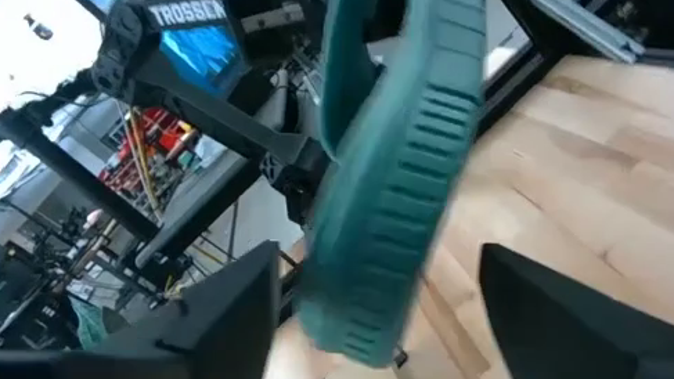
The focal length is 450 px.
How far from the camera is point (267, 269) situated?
0.09 metres

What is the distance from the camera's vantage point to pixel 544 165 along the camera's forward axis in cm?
46.9

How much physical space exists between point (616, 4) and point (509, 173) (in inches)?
11.02

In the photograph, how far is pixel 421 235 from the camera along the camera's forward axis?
0.293 ft

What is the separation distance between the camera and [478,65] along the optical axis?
0.300 ft

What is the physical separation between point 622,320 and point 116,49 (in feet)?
1.79

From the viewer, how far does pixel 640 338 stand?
0.203 feet

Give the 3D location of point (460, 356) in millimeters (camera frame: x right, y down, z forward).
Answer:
(107, 145, 390)

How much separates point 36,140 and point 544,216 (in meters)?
0.93

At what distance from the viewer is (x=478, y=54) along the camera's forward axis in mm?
93

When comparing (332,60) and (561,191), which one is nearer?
(332,60)

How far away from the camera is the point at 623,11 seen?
0.56 m

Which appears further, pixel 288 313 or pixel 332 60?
pixel 288 313

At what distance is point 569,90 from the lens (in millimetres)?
520

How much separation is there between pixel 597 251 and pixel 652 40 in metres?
0.39

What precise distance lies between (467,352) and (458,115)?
0.35 metres

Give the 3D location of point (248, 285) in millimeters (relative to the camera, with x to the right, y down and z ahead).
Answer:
(-16, 17, 81)

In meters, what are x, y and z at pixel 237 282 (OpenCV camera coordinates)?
(-0.018, 0.017, 0.081)

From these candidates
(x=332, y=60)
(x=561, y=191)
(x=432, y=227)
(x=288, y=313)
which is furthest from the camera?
(x=288, y=313)

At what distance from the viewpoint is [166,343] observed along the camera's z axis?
60 millimetres

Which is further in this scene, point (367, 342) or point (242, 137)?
point (242, 137)

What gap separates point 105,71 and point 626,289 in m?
0.55

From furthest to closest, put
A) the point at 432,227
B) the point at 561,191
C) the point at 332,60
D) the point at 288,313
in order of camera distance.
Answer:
the point at 288,313
the point at 561,191
the point at 332,60
the point at 432,227
